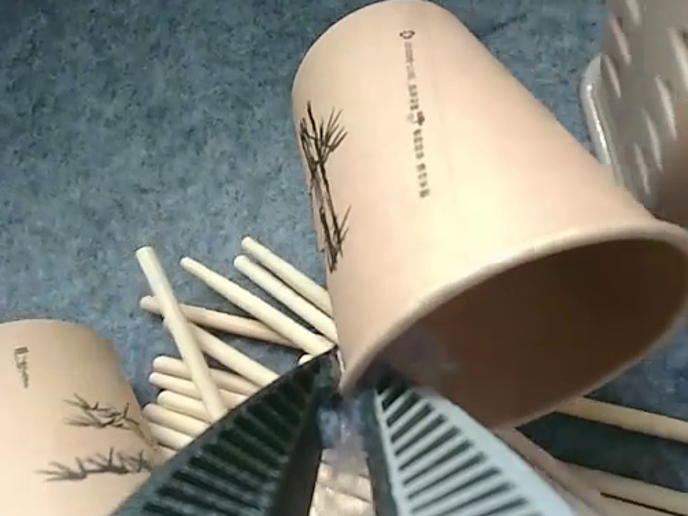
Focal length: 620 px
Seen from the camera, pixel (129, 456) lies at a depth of 15.0 cm.
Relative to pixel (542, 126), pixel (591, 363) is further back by 2.4 cm.
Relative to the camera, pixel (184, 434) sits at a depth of 19.8 cm.
